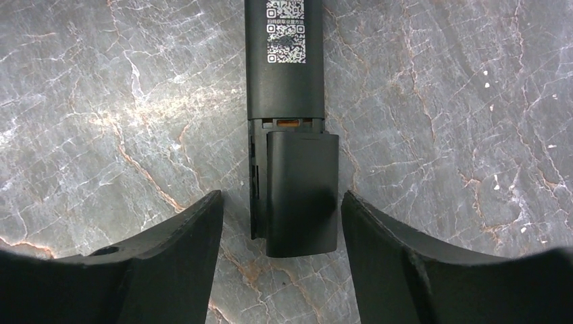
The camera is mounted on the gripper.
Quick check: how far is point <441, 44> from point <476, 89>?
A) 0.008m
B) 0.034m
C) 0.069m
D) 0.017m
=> B
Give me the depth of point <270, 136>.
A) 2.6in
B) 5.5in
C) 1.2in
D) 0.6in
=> B
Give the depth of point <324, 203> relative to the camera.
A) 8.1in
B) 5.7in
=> B
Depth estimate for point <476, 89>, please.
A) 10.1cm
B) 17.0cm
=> B
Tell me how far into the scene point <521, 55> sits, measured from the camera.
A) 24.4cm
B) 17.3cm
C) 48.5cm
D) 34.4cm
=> B
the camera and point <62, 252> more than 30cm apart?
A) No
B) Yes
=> A
